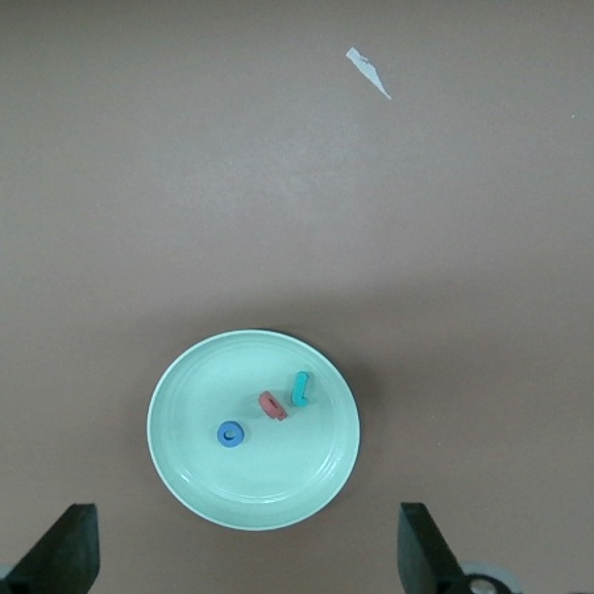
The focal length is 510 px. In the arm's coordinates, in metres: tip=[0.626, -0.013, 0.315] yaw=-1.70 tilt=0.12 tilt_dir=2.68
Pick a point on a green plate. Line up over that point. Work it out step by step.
Green plate: pixel (207, 489)
Going straight down, the gripper lands at: (284, 318)
Gap right in the image: about -0.078 m
Gap up in the image: about -0.167 m
Image right, in the arm's axes = (cos(yaw), sin(yaw)) = (cos(-1.70), sin(-1.70)) = (-0.129, -0.992)
Image up, in the arm's axes = (-sin(yaw), cos(yaw)) = (0.992, -0.129)
Move = gap right * image right + gap up * image up = -0.078 * (-0.129, -0.992) + (-0.167) * (0.992, -0.129) = (-0.156, 0.099) m
New position = tip + move = (0.626, -0.013) + (-0.156, 0.099) = (0.470, 0.086) m
Distance to move = sqrt((-0.156)^2 + 0.099^2) = 0.185 m
Already lined up (within 0.02 m)? 0.185 >= 0.02, so no
